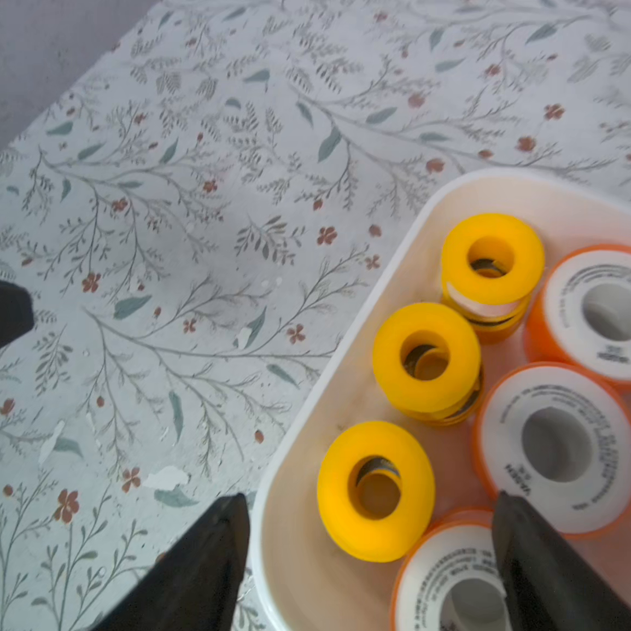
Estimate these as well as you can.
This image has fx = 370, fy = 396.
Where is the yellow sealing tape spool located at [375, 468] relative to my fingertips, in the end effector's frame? Right by 0.3 centimetres; down by 8.2 centimetres; forward by 8.8 centimetres
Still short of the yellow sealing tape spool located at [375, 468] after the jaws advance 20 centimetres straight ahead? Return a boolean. False
